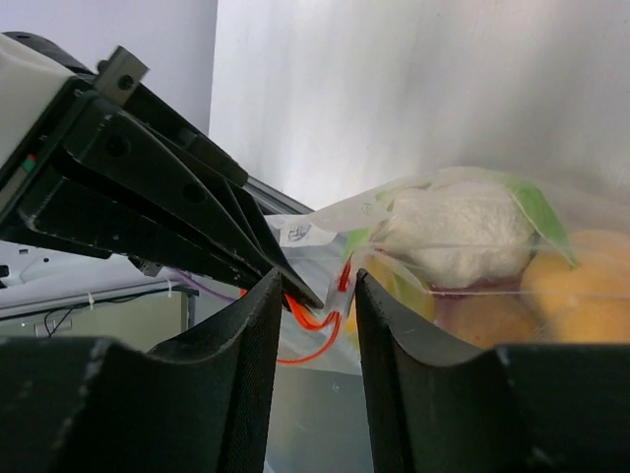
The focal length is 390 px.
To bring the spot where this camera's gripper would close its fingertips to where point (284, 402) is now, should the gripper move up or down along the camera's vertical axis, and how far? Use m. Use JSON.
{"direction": "down", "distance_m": 0.255}

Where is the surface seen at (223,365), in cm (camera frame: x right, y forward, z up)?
(-1.7, 6.9, -2.3)

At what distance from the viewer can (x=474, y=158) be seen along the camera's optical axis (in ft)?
1.128

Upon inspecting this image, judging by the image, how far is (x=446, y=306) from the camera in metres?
0.264

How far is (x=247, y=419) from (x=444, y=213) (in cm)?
20.3

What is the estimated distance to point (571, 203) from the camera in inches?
11.27

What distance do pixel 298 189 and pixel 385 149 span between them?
0.566 feet

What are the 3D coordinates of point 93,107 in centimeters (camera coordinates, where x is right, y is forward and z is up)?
(-8.2, 13.8, 4.8)

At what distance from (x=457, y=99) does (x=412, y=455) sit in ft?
1.133

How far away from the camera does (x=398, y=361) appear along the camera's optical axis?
0.246ft

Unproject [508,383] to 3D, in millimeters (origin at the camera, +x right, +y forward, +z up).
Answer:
(18, 37, -14)

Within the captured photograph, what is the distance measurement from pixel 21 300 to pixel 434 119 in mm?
806

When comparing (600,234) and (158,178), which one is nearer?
(158,178)

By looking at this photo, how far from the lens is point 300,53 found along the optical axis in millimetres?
532

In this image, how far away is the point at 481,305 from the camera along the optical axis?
0.259 meters

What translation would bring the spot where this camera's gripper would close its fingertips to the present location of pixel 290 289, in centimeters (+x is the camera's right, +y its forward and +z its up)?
(-1.3, 4.0, -0.8)

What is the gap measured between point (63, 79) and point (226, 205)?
7.9 cm

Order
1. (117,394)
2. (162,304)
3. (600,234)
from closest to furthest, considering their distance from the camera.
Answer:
(117,394) < (600,234) < (162,304)

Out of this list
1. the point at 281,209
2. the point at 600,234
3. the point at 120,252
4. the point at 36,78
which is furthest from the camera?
the point at 281,209

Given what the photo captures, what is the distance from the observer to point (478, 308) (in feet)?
0.848

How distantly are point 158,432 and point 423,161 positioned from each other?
375 millimetres

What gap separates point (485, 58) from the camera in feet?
1.079

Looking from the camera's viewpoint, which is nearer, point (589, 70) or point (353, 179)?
point (589, 70)

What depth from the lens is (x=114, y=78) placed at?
0.484ft

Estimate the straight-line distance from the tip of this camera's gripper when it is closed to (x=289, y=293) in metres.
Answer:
0.044

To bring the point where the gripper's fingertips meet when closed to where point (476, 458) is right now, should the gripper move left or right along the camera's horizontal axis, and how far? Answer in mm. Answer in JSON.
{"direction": "right", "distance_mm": 20}

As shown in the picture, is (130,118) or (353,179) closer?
(130,118)
